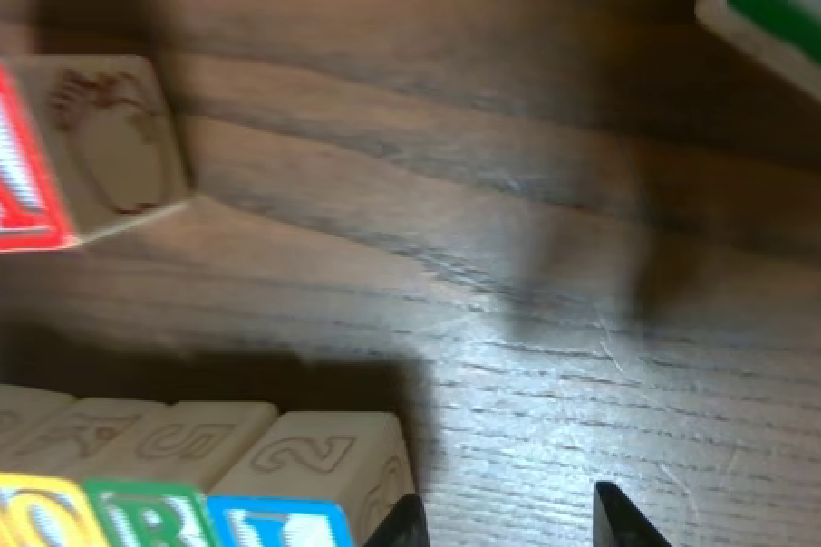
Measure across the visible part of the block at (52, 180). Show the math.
Real span ~ 3.0 cm
Edges: (46, 57), (56, 249)
Span in the image = sqrt((56 - 46)**2 + (249 - 57)**2) = 192 px
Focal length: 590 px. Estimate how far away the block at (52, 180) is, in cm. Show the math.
Distance from the camera = focal length * real span / span in the image = 590 * 3.0 / 192 = 9.2 cm
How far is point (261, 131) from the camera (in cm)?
11.3
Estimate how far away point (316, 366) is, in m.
0.133
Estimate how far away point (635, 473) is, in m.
0.126
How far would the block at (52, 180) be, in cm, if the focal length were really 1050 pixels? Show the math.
Distance from the camera = focal length * real span / span in the image = 1050 * 3.0 / 192 = 16.4 cm
